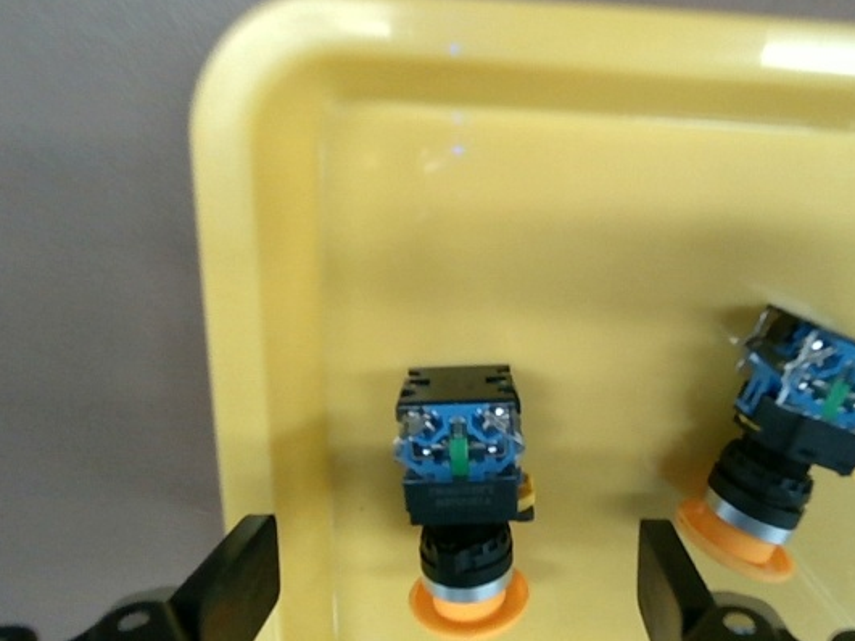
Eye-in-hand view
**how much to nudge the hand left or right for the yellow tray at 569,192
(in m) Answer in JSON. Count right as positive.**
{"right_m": 0.030}

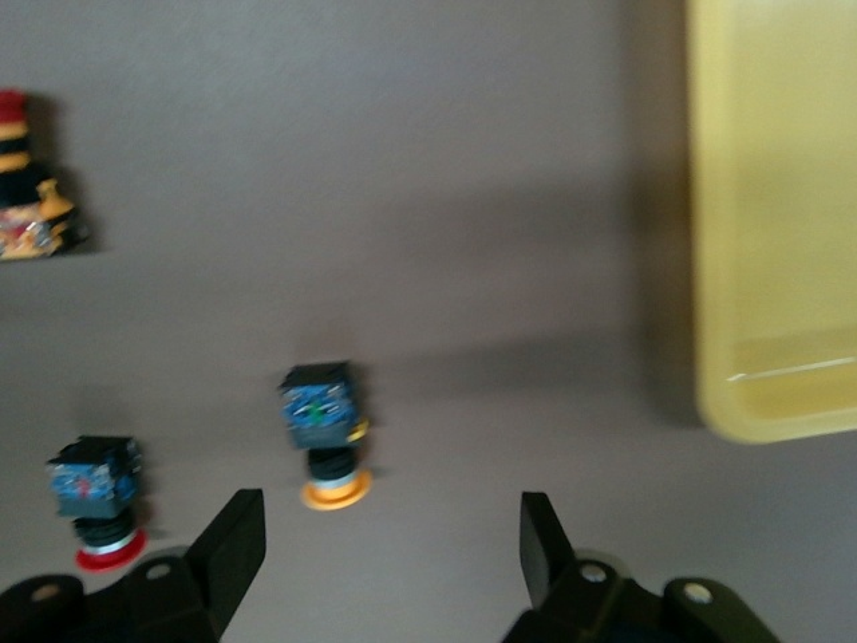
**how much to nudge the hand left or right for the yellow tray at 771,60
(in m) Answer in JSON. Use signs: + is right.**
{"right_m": 0.165}

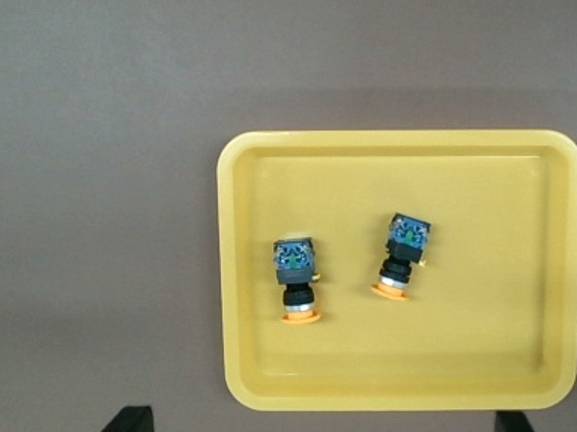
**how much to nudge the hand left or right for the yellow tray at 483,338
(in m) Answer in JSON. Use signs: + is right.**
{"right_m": 0.128}

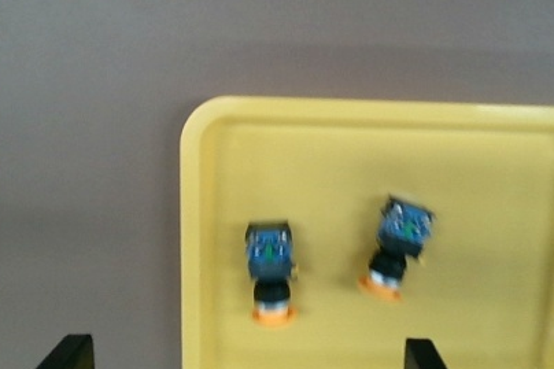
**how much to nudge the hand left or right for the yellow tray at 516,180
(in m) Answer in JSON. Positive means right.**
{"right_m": 0.198}

